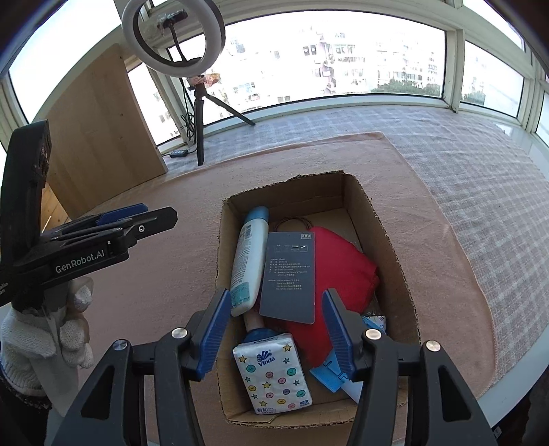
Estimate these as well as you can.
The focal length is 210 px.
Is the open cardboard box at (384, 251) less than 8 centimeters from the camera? No
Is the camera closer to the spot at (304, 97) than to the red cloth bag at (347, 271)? No
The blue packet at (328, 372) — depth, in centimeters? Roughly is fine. About 17 centimeters
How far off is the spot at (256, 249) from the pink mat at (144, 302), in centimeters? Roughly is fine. About 21 centimeters
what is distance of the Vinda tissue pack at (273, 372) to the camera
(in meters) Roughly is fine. About 0.15 meters
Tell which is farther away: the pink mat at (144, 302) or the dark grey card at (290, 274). The pink mat
